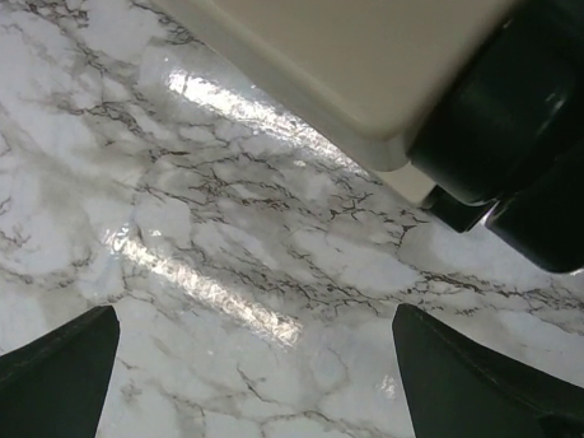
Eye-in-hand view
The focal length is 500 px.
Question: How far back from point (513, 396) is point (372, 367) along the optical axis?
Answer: 21 cm

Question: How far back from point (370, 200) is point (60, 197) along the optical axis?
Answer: 5 cm

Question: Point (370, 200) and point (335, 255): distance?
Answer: 4 cm

